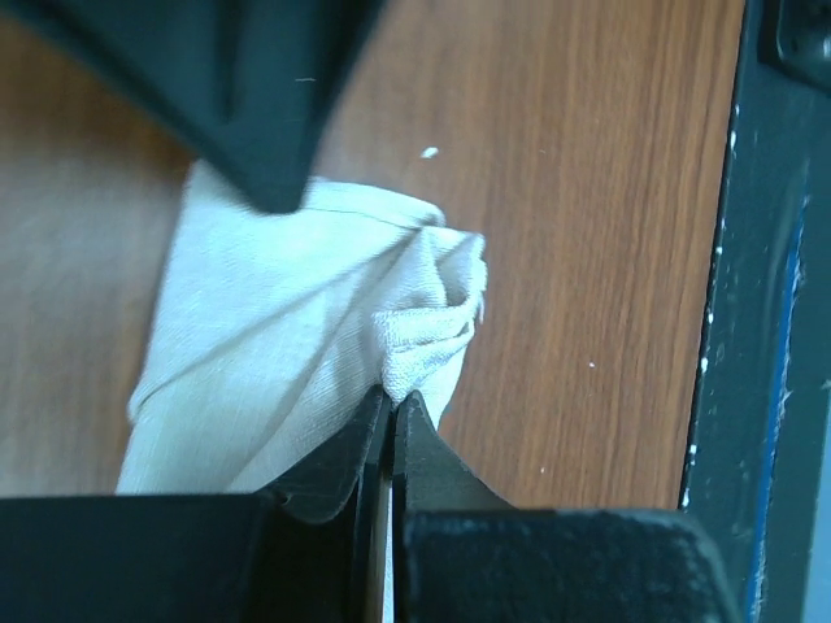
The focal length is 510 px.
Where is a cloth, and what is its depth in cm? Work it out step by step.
Position in the image: (290, 312)
Opposite edges: (154, 326), (460, 369)
Size in pixels = √((460 − 154)² + (369 − 326)²) = 309 px
Actual size ≈ 9.1 cm
Distance from the camera = focal length × actual size ÷ size in pixels = 510 × 9.1 ÷ 309 = 15.0 cm
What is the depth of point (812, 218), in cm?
28.0
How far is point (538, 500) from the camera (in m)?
0.205
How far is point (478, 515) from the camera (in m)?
0.033
